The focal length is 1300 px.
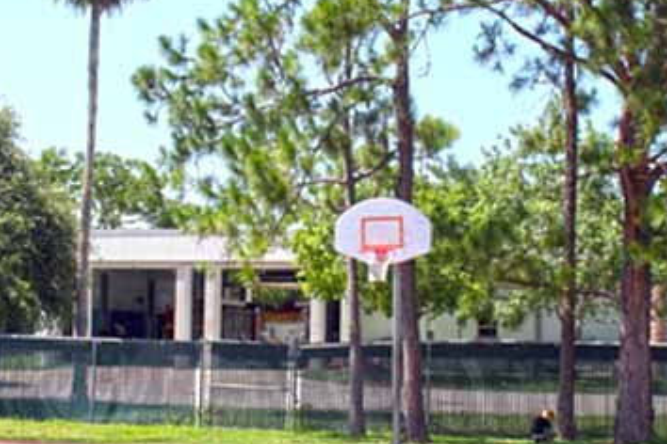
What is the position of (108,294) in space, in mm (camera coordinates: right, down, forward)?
(-11364, 3655, 64896)

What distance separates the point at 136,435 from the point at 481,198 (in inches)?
726

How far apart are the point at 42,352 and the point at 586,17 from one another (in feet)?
49.7

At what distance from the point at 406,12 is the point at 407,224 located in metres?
3.47

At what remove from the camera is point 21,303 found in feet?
110

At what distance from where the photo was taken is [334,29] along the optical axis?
20.8m

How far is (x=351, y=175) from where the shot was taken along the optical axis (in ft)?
79.9

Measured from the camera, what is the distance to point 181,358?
27.5 meters

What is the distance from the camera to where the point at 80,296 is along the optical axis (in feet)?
119

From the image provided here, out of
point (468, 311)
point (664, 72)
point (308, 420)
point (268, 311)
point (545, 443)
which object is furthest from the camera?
point (268, 311)

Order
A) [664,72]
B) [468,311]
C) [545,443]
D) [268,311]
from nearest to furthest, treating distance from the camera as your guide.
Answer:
[664,72], [545,443], [468,311], [268,311]

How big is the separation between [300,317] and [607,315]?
19.3 meters

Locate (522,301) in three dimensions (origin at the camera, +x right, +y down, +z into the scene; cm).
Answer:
(522, 221, 3593)

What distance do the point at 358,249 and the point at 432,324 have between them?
36.0 meters

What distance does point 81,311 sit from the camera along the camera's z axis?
3618cm

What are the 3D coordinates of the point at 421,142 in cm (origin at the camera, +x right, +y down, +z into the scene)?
(164, -150, 2452)

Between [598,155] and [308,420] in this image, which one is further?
[308,420]

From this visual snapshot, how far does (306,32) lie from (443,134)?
4.06 metres

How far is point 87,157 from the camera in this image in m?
37.4

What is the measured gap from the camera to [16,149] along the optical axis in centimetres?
3718

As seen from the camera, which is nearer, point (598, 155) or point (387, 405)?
point (598, 155)

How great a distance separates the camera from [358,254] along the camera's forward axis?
21505mm
